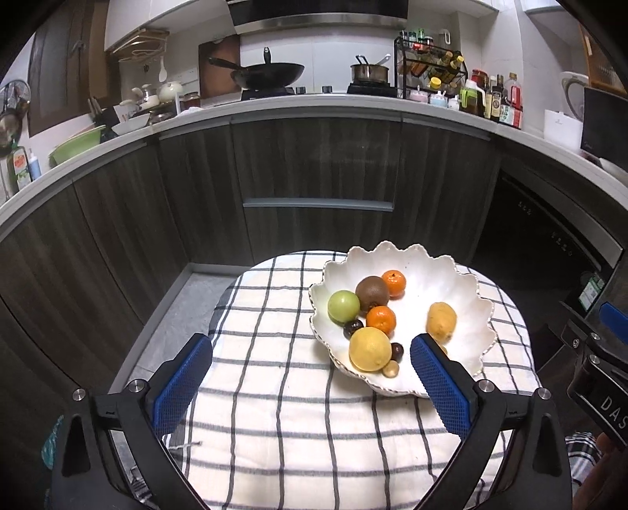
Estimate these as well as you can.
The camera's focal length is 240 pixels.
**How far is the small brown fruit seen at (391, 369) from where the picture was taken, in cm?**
Roughly 28cm

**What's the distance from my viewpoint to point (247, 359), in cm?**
Roughly 33cm

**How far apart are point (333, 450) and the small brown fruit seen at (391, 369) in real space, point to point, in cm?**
Roughly 13cm

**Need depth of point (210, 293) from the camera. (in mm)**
Roughly 1111mm

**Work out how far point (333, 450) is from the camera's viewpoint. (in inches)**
Roughly 9in

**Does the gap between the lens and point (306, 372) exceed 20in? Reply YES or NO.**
NO

